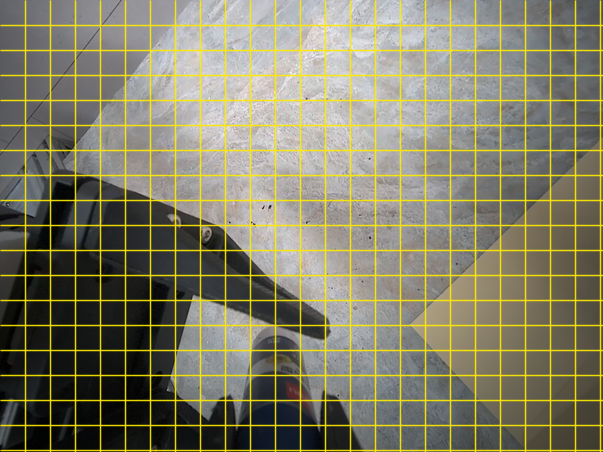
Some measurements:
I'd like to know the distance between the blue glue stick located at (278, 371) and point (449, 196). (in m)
0.267 m

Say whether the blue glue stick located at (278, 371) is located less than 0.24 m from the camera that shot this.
Yes

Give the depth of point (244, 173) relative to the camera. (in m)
0.401 m

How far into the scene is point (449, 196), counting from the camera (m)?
0.316 m

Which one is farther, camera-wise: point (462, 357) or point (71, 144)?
Point (71, 144)

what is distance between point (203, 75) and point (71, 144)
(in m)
0.323 m

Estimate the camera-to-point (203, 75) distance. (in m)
0.466 m

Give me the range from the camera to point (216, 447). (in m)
0.071 m

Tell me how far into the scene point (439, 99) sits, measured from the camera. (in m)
0.341 m

